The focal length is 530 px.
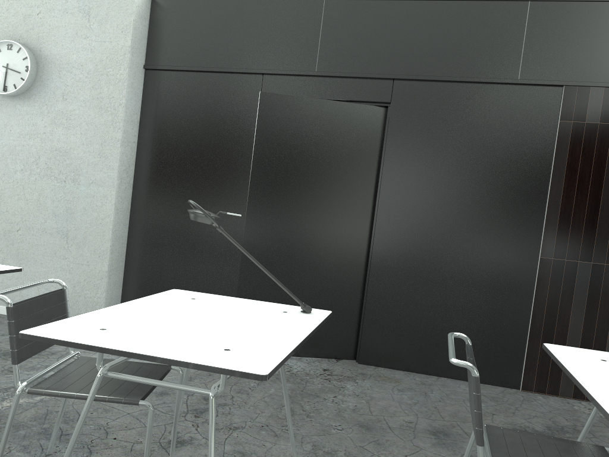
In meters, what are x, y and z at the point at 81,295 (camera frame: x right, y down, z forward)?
(-1.67, 0.50, 3.94)

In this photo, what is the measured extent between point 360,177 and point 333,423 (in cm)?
171

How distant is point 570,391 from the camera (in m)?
3.39

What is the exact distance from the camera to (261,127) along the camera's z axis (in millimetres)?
3592

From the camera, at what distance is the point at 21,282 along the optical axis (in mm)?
4051

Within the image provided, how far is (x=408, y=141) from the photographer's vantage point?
359 cm

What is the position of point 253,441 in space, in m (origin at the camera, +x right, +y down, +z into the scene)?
(-0.23, 0.96, 2.37)

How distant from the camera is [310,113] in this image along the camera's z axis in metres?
3.63

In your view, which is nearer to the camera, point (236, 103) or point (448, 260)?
point (448, 260)

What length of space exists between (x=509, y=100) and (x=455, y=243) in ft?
3.27

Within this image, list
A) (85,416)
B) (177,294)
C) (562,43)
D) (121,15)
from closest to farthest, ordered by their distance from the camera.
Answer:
(85,416) → (177,294) → (562,43) → (121,15)

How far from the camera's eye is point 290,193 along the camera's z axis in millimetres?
3632

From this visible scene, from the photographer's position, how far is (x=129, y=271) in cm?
408

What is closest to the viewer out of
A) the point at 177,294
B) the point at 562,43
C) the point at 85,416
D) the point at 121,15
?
the point at 85,416

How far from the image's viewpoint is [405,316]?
3.62 meters

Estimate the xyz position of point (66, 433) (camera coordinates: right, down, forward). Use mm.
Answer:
(-1024, 881, 2267)

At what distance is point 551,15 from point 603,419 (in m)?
2.51

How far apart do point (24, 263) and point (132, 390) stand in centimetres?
281

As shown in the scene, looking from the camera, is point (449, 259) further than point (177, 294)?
Yes

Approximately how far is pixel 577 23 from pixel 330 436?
292 cm

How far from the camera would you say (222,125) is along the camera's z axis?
12.8ft

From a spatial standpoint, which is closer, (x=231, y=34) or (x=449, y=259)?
(x=449, y=259)

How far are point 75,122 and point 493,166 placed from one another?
3004 mm
